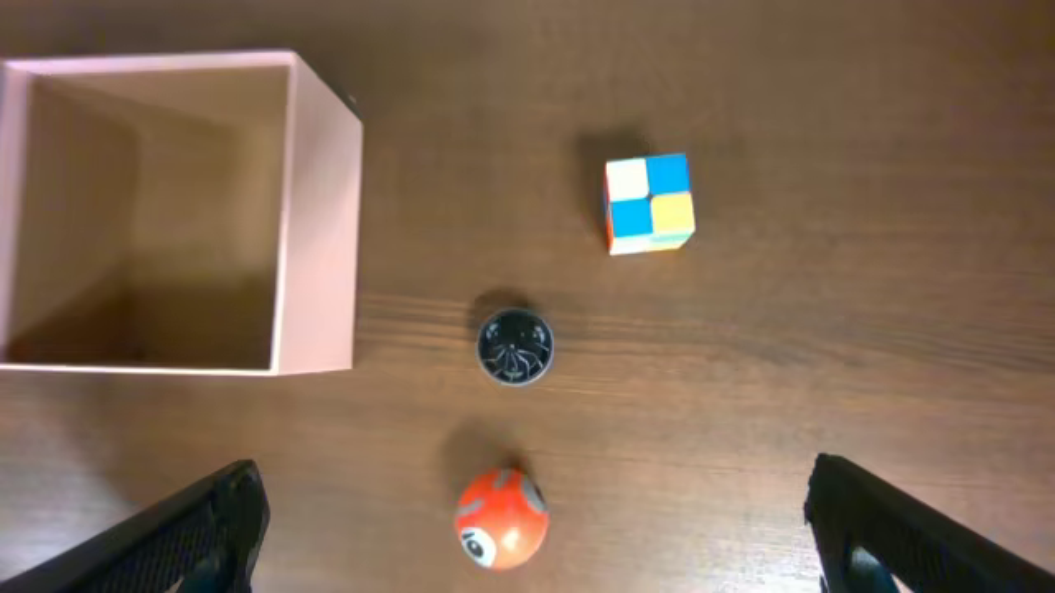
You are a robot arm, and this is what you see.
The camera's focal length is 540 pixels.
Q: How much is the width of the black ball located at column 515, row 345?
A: About 0.051 m.
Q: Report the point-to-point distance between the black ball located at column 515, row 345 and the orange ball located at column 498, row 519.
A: About 0.109 m.
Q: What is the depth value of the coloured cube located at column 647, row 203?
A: About 0.332 m.
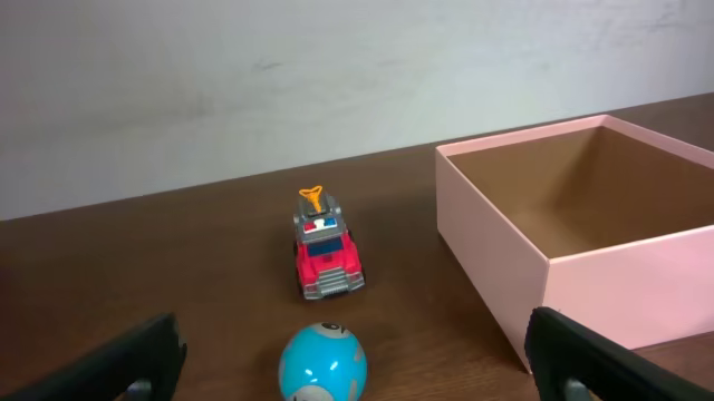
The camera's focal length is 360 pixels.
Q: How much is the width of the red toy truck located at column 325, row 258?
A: About 0.052 m.
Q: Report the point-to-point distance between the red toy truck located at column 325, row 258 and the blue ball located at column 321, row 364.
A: About 0.118 m.
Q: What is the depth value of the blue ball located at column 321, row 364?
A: About 0.226 m.
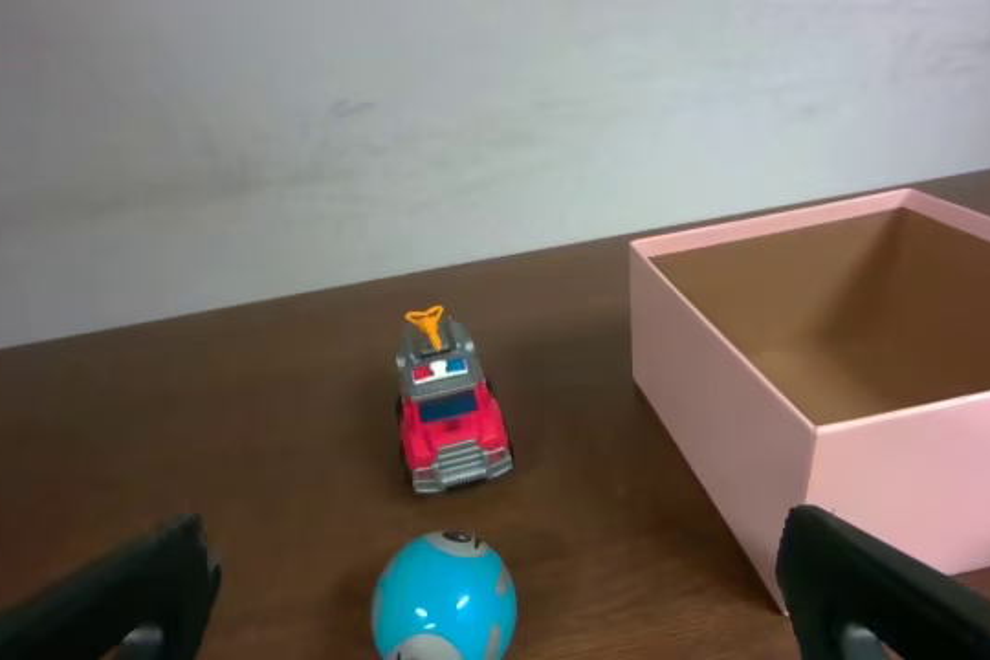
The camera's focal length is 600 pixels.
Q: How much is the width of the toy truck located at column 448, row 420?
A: About 0.052 m.
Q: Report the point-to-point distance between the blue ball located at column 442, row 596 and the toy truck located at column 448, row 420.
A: About 0.121 m.
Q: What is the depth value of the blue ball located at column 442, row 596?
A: About 0.226 m.
